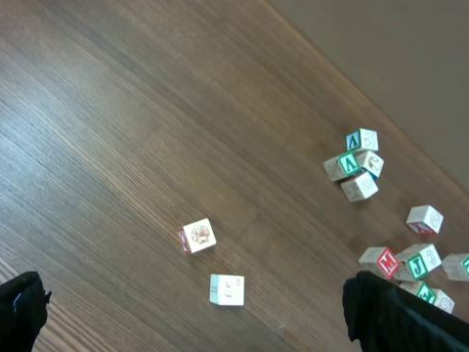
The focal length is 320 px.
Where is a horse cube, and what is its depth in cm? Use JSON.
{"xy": [424, 221], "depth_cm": 44.8}
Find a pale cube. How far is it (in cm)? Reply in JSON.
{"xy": [226, 284], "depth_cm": 33.9}
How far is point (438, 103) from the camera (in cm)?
45.2
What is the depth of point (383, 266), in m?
0.41
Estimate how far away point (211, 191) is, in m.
0.39
